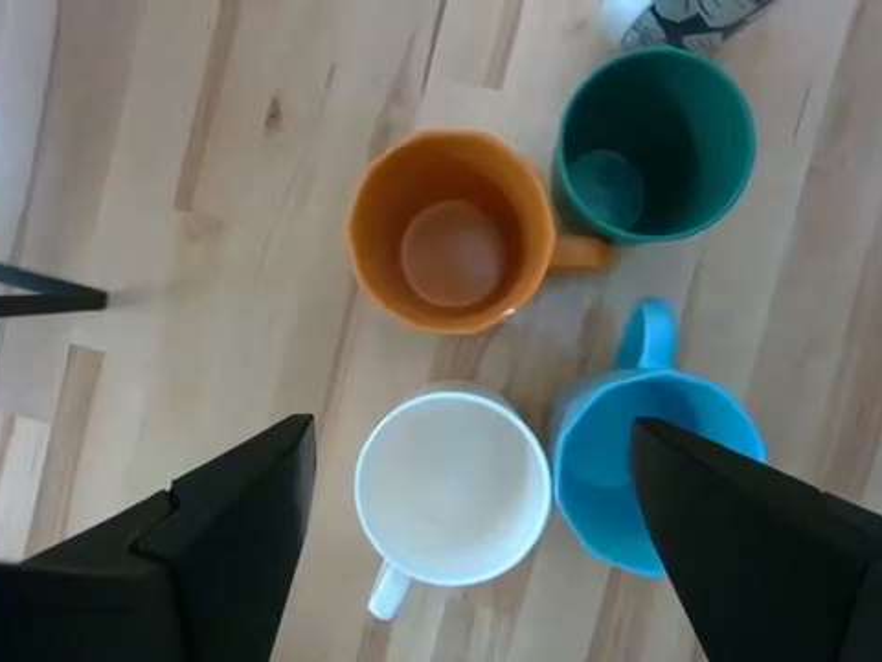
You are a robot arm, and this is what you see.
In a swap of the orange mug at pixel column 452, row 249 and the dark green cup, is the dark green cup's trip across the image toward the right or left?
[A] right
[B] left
[B]
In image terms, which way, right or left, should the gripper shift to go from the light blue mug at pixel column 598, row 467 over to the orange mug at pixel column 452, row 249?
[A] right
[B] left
[B]
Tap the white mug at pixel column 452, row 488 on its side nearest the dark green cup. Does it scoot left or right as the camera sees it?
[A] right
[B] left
[B]
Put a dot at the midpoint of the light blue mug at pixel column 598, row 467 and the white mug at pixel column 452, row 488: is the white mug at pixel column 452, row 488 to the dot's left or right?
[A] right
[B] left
[B]
